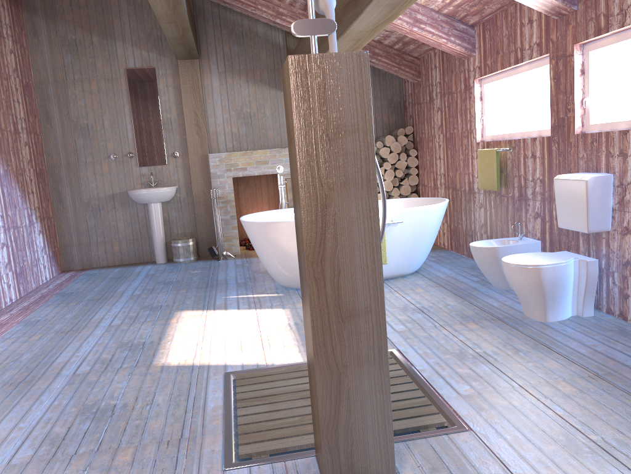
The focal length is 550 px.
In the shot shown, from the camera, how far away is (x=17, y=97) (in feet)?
19.7

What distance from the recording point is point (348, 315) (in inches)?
71.9

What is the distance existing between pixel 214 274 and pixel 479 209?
111 inches

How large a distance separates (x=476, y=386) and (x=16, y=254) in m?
4.85

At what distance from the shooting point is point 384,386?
6.16 feet

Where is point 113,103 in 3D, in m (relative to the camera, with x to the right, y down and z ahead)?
(-2.49, -1.64, 6.74)

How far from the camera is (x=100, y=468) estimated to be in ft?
7.19

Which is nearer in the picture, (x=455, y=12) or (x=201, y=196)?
(x=455, y=12)

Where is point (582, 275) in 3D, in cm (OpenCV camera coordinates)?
(170, 25, 348)

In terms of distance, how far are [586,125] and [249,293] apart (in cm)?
299

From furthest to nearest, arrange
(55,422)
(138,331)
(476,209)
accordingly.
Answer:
(476,209) → (138,331) → (55,422)

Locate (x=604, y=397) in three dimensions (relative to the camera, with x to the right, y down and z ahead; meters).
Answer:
(1.29, 0.71, 2.44)

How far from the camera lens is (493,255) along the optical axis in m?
4.19

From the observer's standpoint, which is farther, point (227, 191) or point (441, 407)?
point (227, 191)

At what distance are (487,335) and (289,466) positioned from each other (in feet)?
5.63

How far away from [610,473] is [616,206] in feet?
6.44

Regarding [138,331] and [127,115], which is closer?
[138,331]

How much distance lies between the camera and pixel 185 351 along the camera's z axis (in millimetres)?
3501

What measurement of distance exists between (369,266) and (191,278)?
4.26 meters

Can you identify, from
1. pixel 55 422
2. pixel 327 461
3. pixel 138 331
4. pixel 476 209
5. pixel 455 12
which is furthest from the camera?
pixel 476 209

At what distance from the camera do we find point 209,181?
6.95 m

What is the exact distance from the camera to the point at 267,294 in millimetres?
4799

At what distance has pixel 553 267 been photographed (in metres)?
3.37
